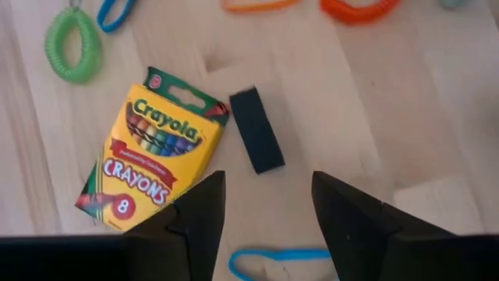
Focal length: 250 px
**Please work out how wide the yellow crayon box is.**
~0.069 meters

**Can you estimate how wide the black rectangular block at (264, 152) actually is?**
~0.019 meters

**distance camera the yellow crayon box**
~0.169 meters

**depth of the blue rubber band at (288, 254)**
~0.167 meters

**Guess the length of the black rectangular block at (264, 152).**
~0.053 meters

